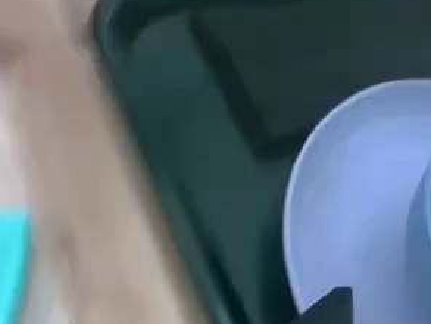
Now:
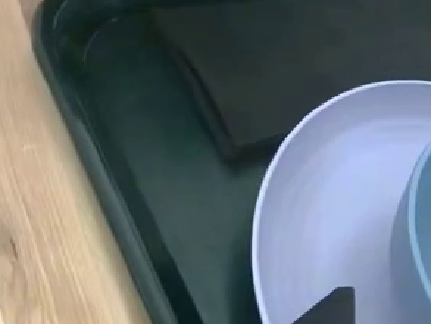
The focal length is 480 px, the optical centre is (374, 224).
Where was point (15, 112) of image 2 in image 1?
[67, 121]
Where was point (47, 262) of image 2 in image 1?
[102, 261]
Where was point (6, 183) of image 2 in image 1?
[62, 187]
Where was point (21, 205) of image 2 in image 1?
[76, 208]
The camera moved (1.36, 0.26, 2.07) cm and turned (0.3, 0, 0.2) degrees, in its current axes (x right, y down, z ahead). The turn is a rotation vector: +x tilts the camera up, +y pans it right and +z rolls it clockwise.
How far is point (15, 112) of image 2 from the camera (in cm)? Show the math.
In image 1: (67, 121)
Lens distortion: too large to triangulate
Estimated depth ≈ 24.2 cm
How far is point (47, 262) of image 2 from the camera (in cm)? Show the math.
In image 1: (102, 261)
Lens distortion: small
Without the rotation = (102, 261) rotated by (-0.3, 0, -0.2) degrees = (102, 264)
Shift in x = 102 − 47 = 55 px
Pixels from centre = 102 − 374 = -272 px
Depth = (focal length × move right − pixels from centre × move ahead) ÷ shift = (480 × 1.36 − (-272) × 2.07) ÷ 55 = (652.8 − (-563.04)) ÷ 55 = 1215.84 ÷ 55 = 22.1 cm
